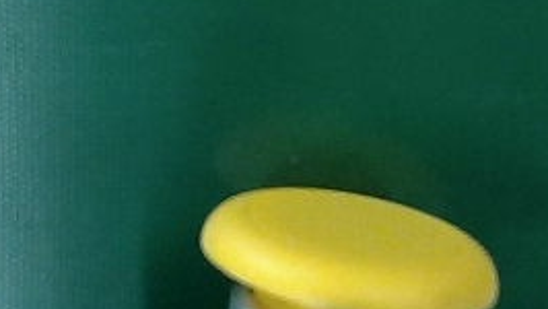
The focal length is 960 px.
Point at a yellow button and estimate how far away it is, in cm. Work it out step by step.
Position in the image: (353, 266)
Edges: (200, 238), (495, 297)
Size in pixels = sqrt((495 - 200)**2 + (297 - 238)**2) = 301 px
Real size ~ 4.0 cm
Depth = focal length * real size / size in pixels = 960 * 4.0 / 301 = 12.8 cm
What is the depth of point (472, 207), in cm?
14.9
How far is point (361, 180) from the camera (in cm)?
14.9
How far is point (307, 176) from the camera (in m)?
0.15
